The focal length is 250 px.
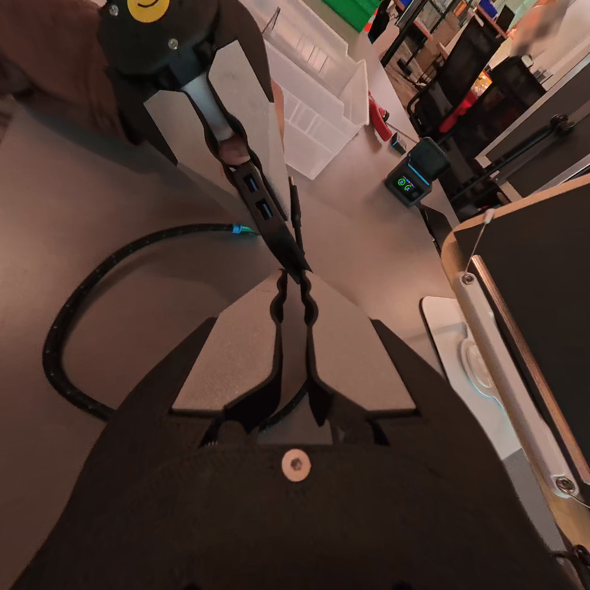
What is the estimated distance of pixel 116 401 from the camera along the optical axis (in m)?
0.15

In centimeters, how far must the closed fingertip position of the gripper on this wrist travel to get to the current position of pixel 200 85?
13.5

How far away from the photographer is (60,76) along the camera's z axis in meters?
0.19

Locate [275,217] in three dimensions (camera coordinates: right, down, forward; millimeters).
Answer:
(-10, -40, 128)

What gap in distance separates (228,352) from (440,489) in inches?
2.46

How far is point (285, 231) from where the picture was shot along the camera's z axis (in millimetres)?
128

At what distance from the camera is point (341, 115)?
27.8 centimetres

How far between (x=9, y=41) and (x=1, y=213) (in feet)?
0.40

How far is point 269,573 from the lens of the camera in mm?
38

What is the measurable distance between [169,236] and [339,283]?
19.1 cm

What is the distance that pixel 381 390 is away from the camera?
0.07 meters

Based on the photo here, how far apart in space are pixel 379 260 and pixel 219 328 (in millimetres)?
324

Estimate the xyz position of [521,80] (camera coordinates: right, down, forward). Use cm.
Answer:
(102.7, -97.4, 112.2)

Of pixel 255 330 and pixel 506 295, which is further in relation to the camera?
pixel 506 295

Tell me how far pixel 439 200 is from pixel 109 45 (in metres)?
0.67

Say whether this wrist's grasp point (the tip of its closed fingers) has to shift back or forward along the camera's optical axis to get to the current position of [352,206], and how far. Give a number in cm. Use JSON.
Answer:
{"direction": "forward", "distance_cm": 24.1}

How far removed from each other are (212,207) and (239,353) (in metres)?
0.21

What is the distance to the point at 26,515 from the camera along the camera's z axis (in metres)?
0.12

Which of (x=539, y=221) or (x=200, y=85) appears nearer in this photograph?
(x=200, y=85)

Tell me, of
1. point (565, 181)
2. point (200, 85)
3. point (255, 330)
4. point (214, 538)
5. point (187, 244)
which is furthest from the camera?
point (565, 181)

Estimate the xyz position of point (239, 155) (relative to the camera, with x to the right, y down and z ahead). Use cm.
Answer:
(-4.5, -11.3, 20.1)

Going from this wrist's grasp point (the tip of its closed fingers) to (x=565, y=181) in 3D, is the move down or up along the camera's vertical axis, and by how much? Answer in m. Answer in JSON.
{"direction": "up", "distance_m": 0.242}

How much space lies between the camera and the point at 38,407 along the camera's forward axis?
13.7cm

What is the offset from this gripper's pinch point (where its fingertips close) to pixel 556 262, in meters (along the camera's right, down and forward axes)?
(0.262, -0.019, 0.094)

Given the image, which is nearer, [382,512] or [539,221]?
[382,512]

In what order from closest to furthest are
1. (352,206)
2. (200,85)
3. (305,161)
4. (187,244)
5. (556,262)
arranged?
1. (200,85)
2. (187,244)
3. (556,262)
4. (305,161)
5. (352,206)

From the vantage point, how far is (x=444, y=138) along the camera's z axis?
1.51m
